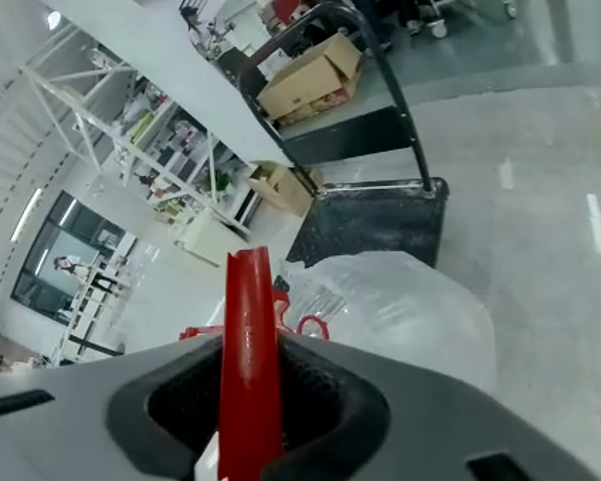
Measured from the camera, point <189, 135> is 2.69 m away.
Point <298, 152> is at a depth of 0.83 m.
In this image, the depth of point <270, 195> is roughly 1.33 m.
